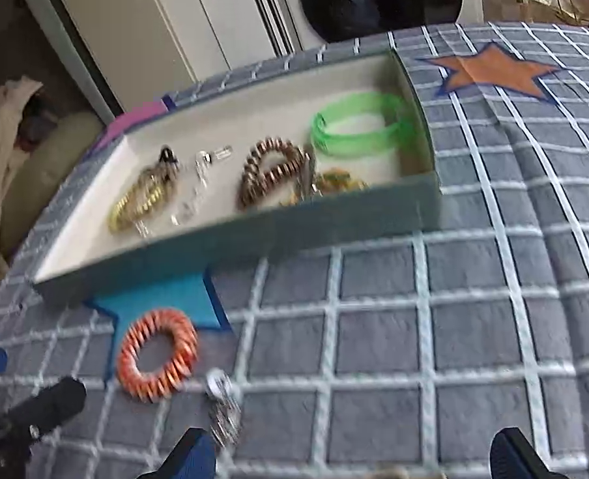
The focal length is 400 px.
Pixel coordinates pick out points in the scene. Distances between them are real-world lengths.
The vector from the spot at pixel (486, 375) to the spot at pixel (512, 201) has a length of 0.107 metres.
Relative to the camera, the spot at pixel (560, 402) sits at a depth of 0.118 metres.
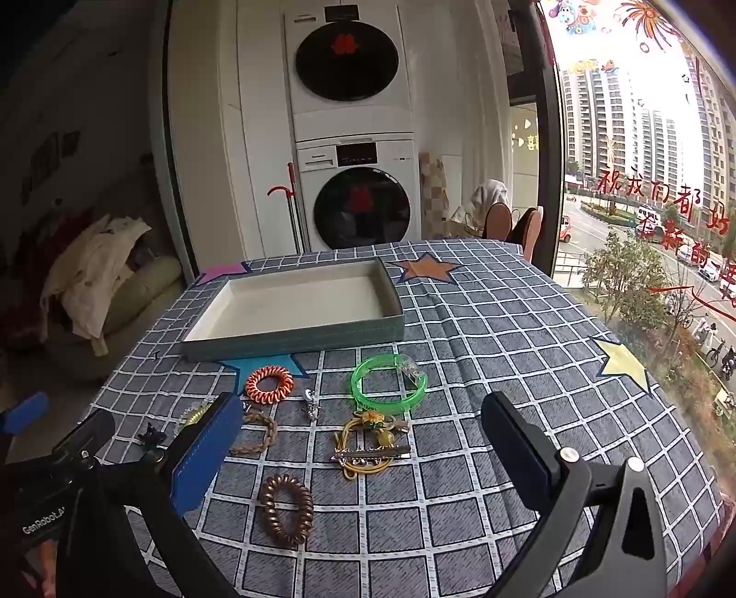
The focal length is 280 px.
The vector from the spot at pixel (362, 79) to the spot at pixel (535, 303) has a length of 1.300 metres.
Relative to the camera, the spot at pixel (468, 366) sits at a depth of 0.284 metres.
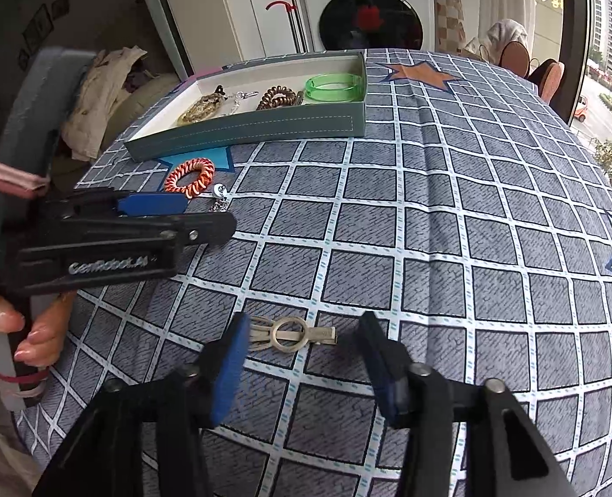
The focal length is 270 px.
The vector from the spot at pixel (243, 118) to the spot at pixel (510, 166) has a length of 0.248 metres.
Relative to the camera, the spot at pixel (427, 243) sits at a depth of 0.151 metres.
